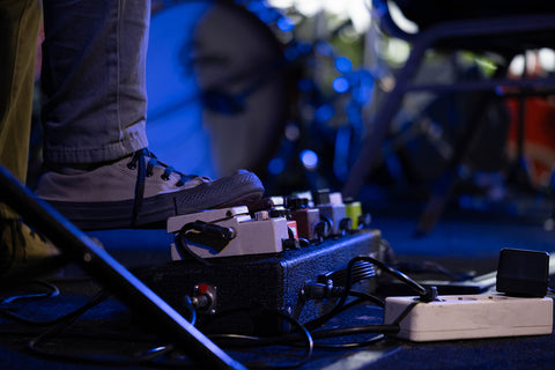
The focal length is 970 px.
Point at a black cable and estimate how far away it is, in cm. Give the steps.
Pixel: (349, 283)
Opposite edges: (304, 324), (434, 287)
Size in pixels = √((434 - 304)² + (324 - 287)²) = 135 px
Physical size ≈ 15.4 cm
Distance = focal length · physical size / size in pixels = 970 · 15.4 / 135 = 110.7 cm
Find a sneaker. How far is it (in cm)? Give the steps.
Pixel: (140, 193)
Opposite edges: (38, 195), (263, 189)
Size in pixels = √((263 - 38)² + (195 - 189)²) = 225 px
Physical size ≈ 29.8 cm
Distance = focal length · physical size / size in pixels = 970 · 29.8 / 225 = 128.5 cm
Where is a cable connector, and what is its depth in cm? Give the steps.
Pixel: (322, 291)
Opposite edges: (300, 293), (343, 290)
Size in pixels = √((343 - 300)² + (293 - 290)²) = 43 px
Physical size ≈ 5.4 cm
Distance = focal length · physical size / size in pixels = 970 · 5.4 / 43 = 121.8 cm
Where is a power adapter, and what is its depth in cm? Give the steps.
Pixel: (523, 273)
Opposite edges: (497, 269), (548, 275)
Size in pixels = √((548 - 497)² + (275 - 269)²) = 51 px
Physical size ≈ 6.1 cm
Distance = focal length · physical size / size in pixels = 970 · 6.1 / 51 = 116.0 cm
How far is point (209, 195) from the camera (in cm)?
125.2
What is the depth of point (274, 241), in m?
1.16
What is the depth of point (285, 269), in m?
1.11
